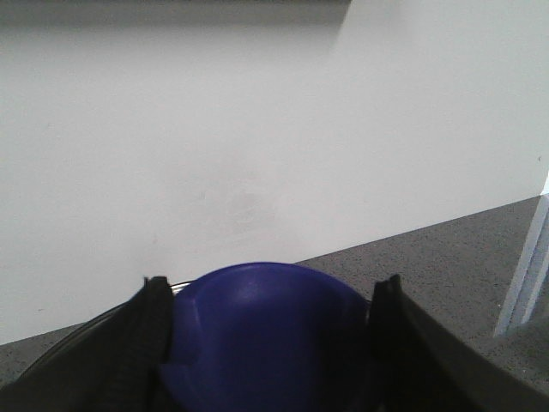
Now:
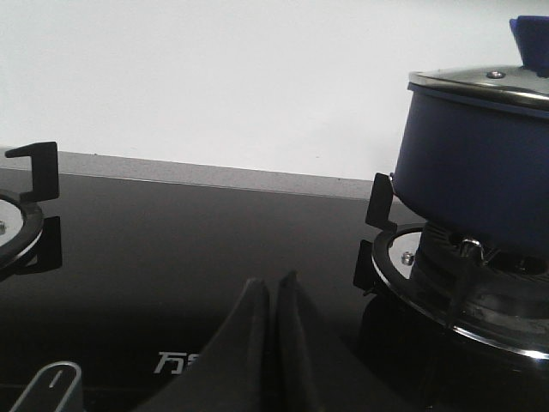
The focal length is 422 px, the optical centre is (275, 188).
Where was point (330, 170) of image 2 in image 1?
[70, 318]
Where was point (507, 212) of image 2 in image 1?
out of view
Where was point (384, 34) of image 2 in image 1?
[84, 124]
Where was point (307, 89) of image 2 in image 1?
out of view
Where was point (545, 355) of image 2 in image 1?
out of view
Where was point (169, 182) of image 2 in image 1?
out of view
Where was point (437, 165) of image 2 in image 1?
out of view
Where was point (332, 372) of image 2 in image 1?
on the gripper
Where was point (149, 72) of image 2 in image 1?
out of view
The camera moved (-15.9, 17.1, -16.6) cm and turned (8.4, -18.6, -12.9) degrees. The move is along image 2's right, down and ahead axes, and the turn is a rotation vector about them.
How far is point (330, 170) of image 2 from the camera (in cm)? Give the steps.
In image 1: (70, 318)
Lens distortion: small
With the camera's turn undone = (70, 318) rotated by (-8.4, 18.6, 12.9) degrees = (186, 339)
Parallax in y = 339 - 170 = 169 px
Pixels from centre = 339 - 188 = 151 px
Depth = (focal length * move down - pixels from centre * move ahead) / parallax = (422 * 17.1 - 151 * (-16.6)) / 169 = (7216.2 - (-2506.6)) / 169 = 9722.8 / 169 = 57.5 cm
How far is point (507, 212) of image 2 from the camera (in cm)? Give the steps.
In image 1: out of view, so can't triangulate
Depth by eye ≈ 24.2 cm
